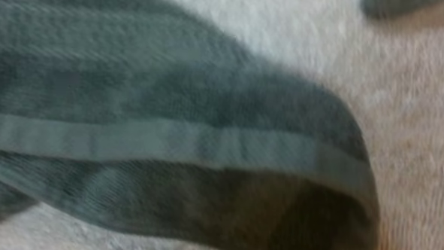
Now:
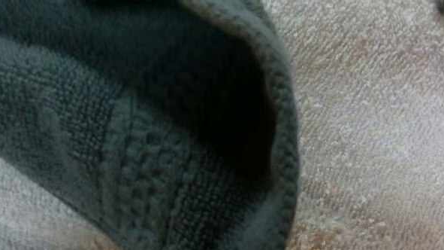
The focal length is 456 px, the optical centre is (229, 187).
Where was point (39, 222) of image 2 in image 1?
[59, 247]
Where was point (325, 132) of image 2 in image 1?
hidden
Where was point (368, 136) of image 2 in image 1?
hidden
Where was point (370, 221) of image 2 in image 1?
hidden
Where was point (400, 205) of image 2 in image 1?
hidden
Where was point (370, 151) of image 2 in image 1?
hidden
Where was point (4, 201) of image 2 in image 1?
[31, 234]
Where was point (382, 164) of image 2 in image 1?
hidden
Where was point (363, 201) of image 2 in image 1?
hidden
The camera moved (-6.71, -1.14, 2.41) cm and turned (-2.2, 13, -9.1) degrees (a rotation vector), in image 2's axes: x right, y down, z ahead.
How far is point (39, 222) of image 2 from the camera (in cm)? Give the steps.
Same point in image 1: (59, 247)
Lens distortion: small
Without the rotation = (59, 247) rotated by (2.2, -13, 9.1) degrees = (-78, 196)
Parallax in x = -78 - 39 = -117 px
Pixels from centre = -78 - 229 = -307 px
Depth = (focal length · move right - pixels from centre · move ahead) / parallax = (456 · (-6.71) - (-307) · 2.41) / (-117) = (-3059.76 - (-739.87)) / (-117) = -2319.89 / (-117) = 19.8 cm
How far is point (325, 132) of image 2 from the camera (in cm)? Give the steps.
Same point in image 1: hidden, so can't triangulate
Estimated depth ≈ 20.9 cm
